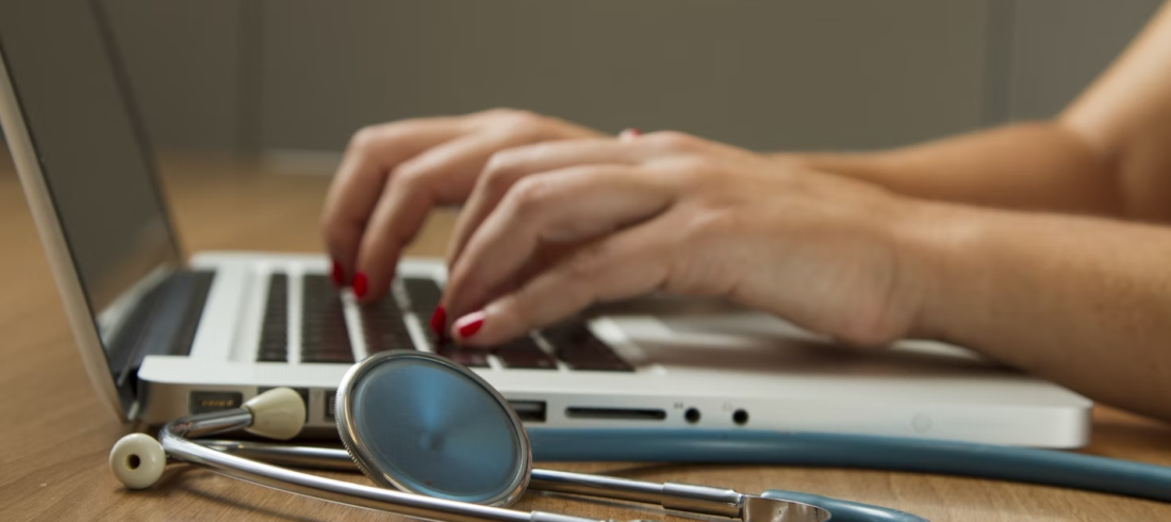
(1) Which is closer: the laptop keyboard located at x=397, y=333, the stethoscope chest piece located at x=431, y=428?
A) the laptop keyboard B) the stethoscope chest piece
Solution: B) the stethoscope chest piece
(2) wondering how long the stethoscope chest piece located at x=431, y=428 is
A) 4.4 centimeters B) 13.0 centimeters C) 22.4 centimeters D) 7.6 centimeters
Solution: A) 4.4 centimeters
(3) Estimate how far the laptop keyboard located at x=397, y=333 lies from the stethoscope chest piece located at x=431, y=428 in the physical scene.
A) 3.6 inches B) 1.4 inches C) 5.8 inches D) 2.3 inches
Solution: C) 5.8 inches
